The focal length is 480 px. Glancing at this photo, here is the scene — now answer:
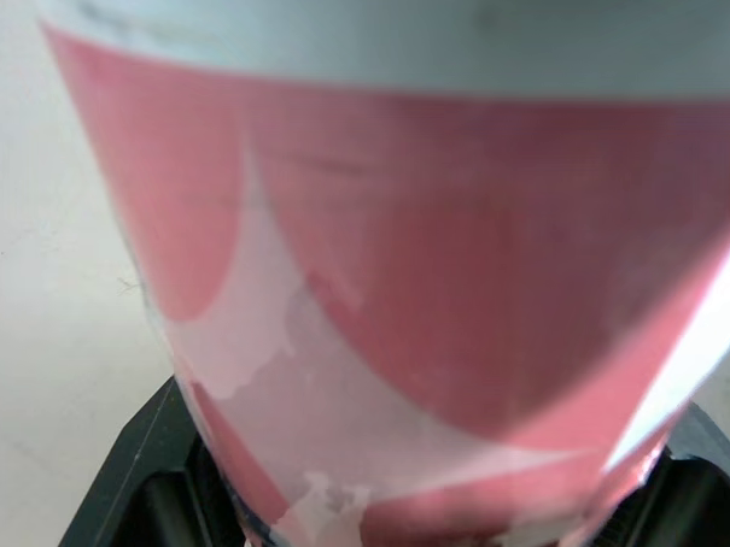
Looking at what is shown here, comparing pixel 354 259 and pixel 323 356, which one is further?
pixel 323 356

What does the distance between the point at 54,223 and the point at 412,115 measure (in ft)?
0.352

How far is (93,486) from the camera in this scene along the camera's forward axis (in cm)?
6.0

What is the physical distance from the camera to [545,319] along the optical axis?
0.128ft

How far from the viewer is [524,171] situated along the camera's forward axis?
0.144 feet

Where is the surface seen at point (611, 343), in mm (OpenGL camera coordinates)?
(22, -6, -43)

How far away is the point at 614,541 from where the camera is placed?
60mm

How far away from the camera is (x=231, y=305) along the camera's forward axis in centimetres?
4.9

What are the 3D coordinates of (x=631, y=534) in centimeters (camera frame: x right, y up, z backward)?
(3.7, -3.6, -6.5)

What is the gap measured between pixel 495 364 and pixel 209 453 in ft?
0.155

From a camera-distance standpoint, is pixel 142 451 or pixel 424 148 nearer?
pixel 424 148

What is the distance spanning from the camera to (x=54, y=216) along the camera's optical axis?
11.8cm

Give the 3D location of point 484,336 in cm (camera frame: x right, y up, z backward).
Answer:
(1.0, -0.5, -3.8)

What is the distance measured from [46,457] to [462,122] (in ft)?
0.368

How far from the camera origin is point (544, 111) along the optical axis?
0.216ft

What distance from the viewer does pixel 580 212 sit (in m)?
0.043

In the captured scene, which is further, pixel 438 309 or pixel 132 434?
pixel 132 434

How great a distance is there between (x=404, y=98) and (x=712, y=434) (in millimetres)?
62

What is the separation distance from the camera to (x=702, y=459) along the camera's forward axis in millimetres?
62

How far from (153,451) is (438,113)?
57mm
